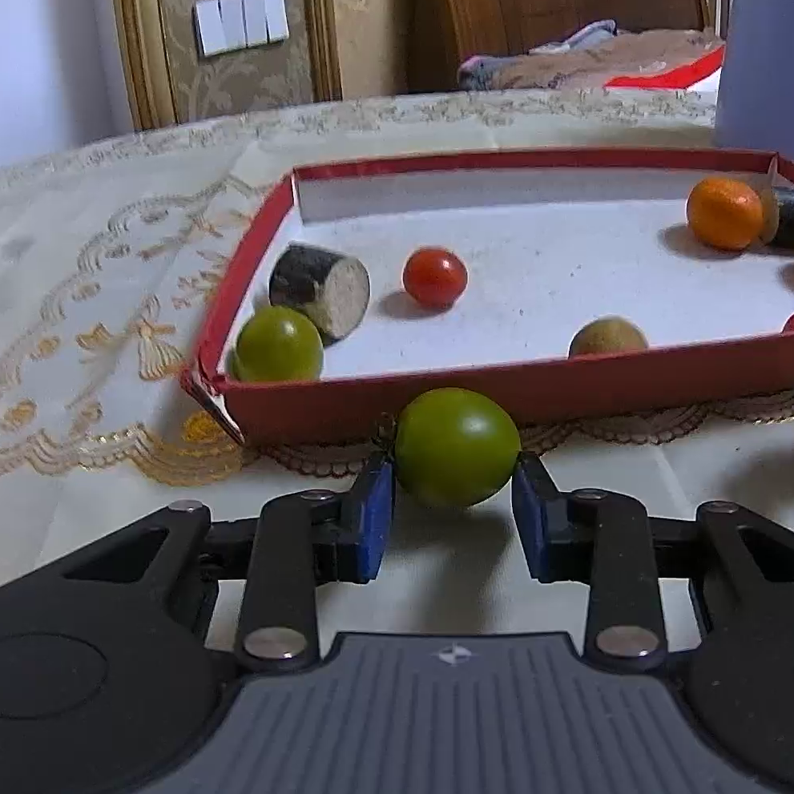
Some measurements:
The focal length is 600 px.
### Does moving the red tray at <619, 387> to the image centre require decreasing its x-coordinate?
yes

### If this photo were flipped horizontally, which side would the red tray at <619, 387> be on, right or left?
left

